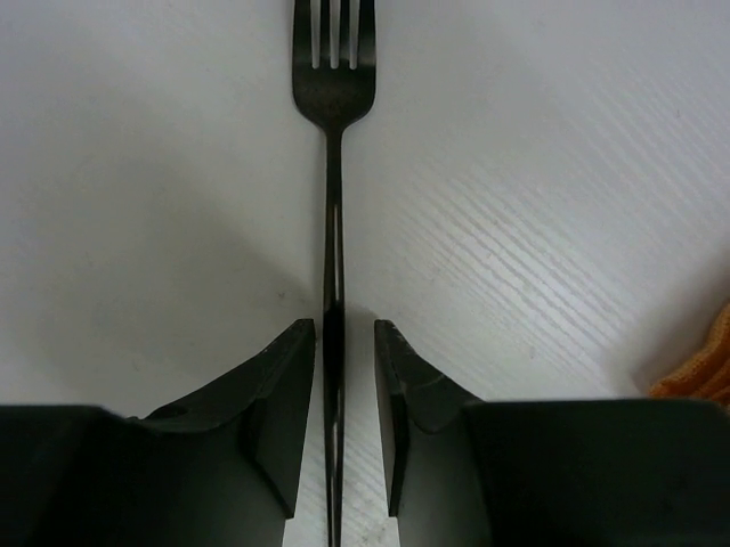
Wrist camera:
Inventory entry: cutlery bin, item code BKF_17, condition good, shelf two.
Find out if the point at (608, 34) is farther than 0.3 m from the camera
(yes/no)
No
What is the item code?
The item code is BKF_17.
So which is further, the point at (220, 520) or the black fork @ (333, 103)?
The black fork @ (333, 103)
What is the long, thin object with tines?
A fork
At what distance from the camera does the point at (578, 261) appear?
0.157 m
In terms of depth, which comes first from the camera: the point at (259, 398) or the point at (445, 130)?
The point at (259, 398)
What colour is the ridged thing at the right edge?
The ridged thing at the right edge is orange.
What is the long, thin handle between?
The handle is between the two gripper fingers.
